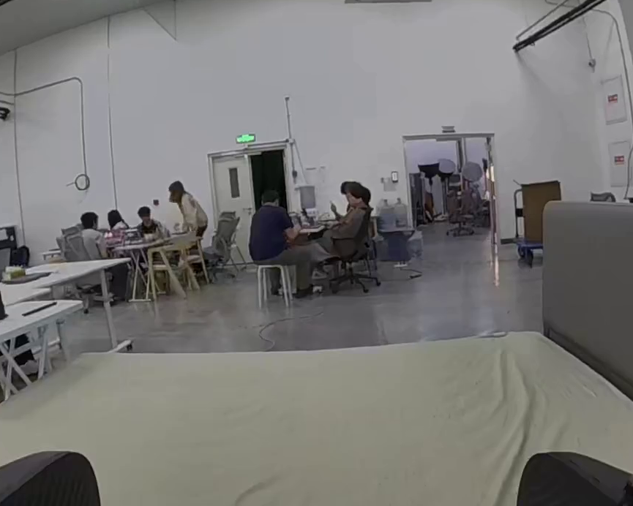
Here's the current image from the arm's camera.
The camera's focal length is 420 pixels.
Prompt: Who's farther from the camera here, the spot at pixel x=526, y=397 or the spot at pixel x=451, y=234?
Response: the spot at pixel x=451, y=234

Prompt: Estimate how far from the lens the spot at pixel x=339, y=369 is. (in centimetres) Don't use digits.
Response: one hundred thirty-eight centimetres

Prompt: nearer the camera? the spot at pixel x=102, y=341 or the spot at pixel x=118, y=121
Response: the spot at pixel x=102, y=341

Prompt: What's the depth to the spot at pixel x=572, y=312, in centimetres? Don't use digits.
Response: one hundred twenty-three centimetres

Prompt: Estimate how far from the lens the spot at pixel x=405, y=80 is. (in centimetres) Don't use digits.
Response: six hundred ninety-two centimetres

